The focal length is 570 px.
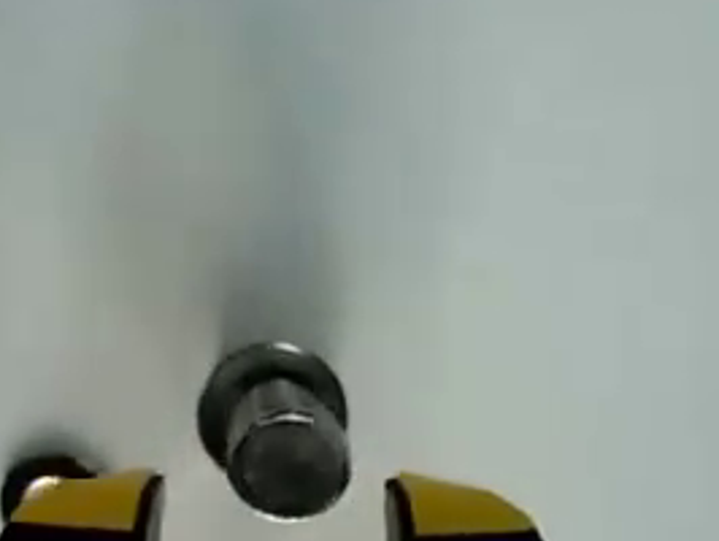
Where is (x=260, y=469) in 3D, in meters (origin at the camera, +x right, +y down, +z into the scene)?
(-0.013, 0.029, 0.078)

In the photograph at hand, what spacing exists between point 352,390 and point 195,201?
2.52 inches

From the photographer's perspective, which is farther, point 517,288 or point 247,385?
point 517,288

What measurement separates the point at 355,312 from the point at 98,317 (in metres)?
0.067

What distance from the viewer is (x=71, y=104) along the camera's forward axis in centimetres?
14.1

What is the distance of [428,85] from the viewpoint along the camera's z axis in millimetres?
160

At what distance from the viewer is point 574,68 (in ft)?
0.558

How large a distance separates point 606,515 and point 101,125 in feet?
0.621

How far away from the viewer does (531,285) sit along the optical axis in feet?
0.520

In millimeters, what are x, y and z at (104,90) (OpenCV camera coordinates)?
(-70, -50, 143)

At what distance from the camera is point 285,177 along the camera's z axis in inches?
5.87

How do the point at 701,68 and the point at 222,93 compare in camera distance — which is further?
the point at 701,68

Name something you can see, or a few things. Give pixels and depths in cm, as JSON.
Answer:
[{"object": "large bolt", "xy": [279, 423], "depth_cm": 7.9}]

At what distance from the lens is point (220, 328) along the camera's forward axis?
142mm

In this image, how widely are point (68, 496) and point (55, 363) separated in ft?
0.188

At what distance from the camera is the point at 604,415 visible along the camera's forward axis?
15.9 cm

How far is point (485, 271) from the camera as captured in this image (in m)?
0.156

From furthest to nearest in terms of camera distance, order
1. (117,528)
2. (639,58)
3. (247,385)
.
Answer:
(639,58), (247,385), (117,528)
